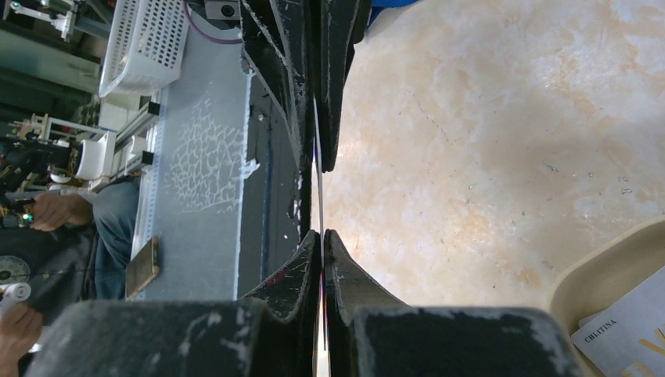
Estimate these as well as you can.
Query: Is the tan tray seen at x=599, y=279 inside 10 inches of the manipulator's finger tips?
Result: Yes
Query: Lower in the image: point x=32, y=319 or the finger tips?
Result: Point x=32, y=319
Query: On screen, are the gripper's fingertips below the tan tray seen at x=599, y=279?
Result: No
